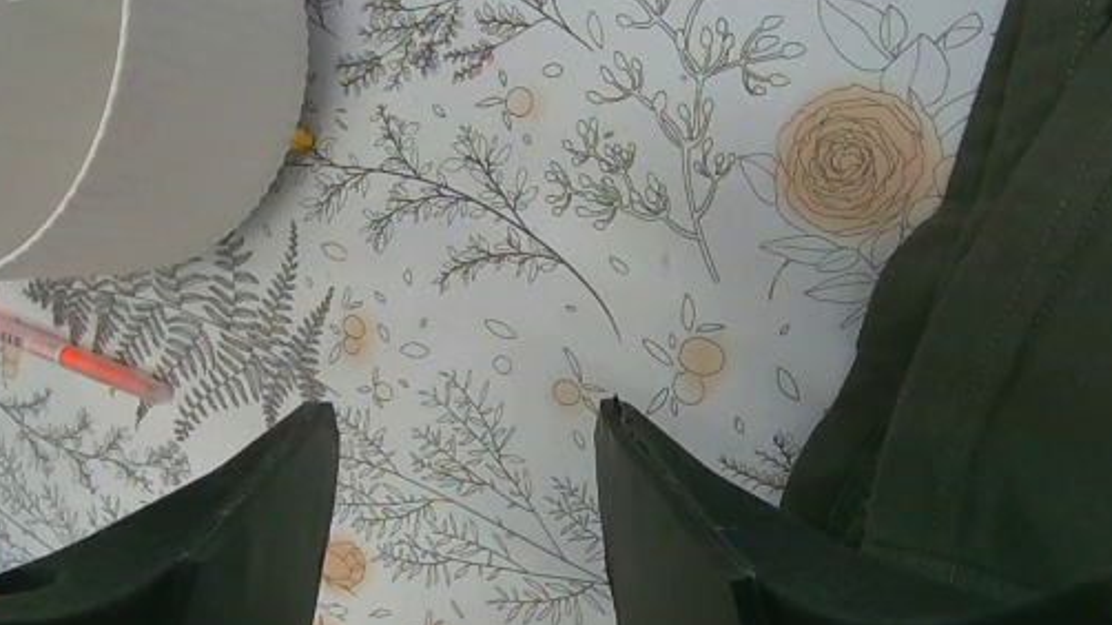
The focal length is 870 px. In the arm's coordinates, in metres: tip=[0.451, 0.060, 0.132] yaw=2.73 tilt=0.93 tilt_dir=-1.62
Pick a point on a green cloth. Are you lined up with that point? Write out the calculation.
Green cloth: at (995, 448)
Spot straight below the gripper: (640, 366)
Error right in the picture: about 0.087 m
Error up in the picture: about -0.012 m
Picture right, in the arm's axes = (cos(yaw), sin(yaw)) = (cos(2.73), sin(2.73)) = (-0.916, 0.400)
Picture up, in the arm's axes = (-sin(yaw), cos(yaw)) = (-0.400, -0.916)
Move = error right * picture right + error up * picture up = 0.087 * (-0.916, 0.400) + (-0.012) * (-0.400, -0.916) = (-0.075, 0.046) m
Target = tip + move = (0.451, 0.060) + (-0.075, 0.046) = (0.376, 0.106) m
Distance to move = sqrt((-0.075)^2 + 0.046^2) = 0.088 m
Lined up (within 0.02 m)? 0.088 >= 0.02, so no
